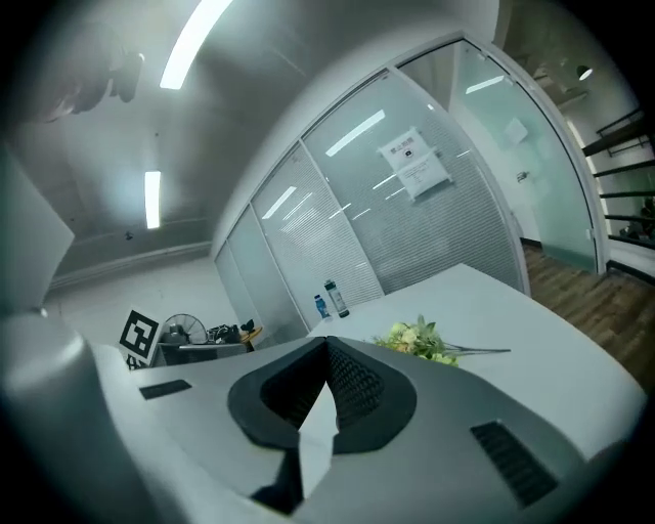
Range to the point at (x=427, y=209)? A rough figure will do. ~956 mm
What's the distance from my viewpoint to the flowers at (x=421, y=337)? A rough figure will do. ~348 mm
What distance is the point at (x=377, y=170) from the camera at? A rough figure will do. ~1072 mm
please estimate depth for the point at (x=459, y=217)
A rough figure will do. ~850 mm
What's the straight distance from the flowers at (x=421, y=337) over to the point at (x=251, y=252)? A rough figure will do. ~2377 mm
Depth of the point at (x=265, y=316) from the viewer? A rough figure will do. ~2416 mm
Which is closer: the point at (x=449, y=199), the point at (x=355, y=236)? The point at (x=449, y=199)
